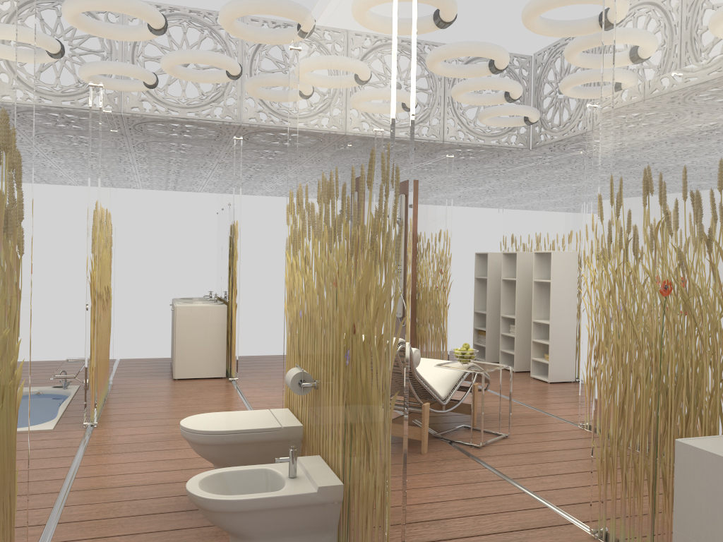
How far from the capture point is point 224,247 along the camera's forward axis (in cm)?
714

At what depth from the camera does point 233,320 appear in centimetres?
672

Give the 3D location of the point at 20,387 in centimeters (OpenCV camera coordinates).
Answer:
(-112, 38, 206)

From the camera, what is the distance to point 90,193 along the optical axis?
4.69 metres

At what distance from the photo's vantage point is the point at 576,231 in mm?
7077

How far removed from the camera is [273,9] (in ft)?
14.1

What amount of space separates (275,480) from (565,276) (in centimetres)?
506

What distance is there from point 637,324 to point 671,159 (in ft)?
2.35

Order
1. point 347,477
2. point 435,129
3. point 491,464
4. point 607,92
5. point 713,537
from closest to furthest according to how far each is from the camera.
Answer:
point 713,537, point 347,477, point 607,92, point 491,464, point 435,129

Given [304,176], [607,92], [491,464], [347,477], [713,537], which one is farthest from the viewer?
[491,464]

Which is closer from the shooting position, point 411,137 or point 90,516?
point 411,137

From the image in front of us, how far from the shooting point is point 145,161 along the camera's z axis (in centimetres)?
969

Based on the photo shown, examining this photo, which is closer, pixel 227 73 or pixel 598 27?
pixel 598 27

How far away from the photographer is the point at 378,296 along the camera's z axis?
7.23 ft

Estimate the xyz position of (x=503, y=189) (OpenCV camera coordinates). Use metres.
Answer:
(1.95, -1.12, 8.60)

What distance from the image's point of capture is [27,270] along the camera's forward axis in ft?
7.01

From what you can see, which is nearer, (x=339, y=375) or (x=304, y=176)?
(x=339, y=375)

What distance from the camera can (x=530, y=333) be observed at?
25.1ft

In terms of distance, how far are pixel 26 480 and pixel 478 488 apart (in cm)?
240

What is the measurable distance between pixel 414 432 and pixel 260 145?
4.95 meters

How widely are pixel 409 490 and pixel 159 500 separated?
1.37m

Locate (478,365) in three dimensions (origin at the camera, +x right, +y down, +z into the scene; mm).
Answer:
(863, 702, 4626)

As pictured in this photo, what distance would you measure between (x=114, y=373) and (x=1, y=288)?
18.4 feet
